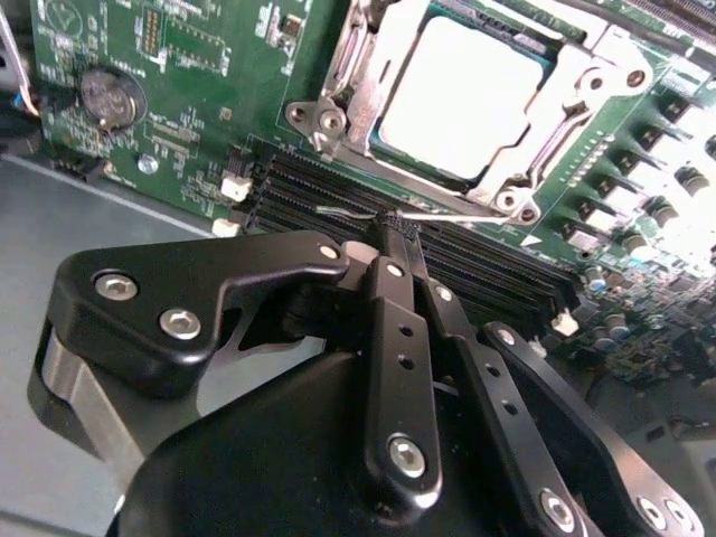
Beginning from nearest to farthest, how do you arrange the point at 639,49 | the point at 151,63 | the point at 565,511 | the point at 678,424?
1. the point at 565,511
2. the point at 639,49
3. the point at 151,63
4. the point at 678,424

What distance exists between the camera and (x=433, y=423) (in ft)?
0.233

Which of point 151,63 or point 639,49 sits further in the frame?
point 151,63

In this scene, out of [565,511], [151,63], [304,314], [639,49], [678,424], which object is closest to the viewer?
[565,511]

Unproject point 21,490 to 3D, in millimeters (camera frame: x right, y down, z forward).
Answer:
(-83, 56, 109)

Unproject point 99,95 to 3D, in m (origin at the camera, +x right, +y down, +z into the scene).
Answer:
(-0.093, -0.062, 0.158)

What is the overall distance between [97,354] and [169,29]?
12.3cm

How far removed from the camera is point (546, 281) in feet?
0.613

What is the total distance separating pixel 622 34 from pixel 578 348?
0.142m

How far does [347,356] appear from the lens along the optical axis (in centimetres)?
8.9

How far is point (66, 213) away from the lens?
172mm

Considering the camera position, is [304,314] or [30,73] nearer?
[304,314]

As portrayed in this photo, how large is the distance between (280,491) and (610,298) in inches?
7.07

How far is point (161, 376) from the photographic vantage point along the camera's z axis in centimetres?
6.7

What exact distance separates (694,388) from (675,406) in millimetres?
14

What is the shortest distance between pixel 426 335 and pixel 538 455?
0.102 ft

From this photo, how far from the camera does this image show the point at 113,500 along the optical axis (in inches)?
4.48

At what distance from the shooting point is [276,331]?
0.108 m

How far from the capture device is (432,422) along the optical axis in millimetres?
71

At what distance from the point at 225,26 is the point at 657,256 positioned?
18.2 centimetres

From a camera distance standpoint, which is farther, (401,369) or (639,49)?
(639,49)

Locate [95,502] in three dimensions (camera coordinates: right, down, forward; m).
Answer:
(-0.067, 0.061, 0.112)

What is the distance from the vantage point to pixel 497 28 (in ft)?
0.427
